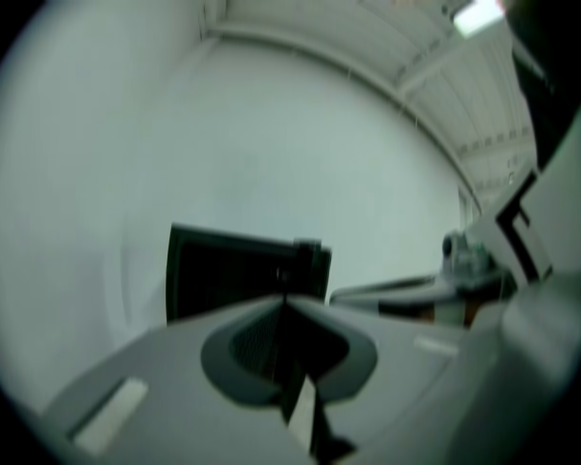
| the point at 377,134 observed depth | 41 inches |
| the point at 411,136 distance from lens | 49 inches |
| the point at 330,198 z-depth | 35 inches |
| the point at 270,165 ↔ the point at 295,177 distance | 6 inches |
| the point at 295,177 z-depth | 32 inches |
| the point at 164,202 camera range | 24 inches |
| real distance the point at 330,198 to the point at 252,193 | 19 inches |
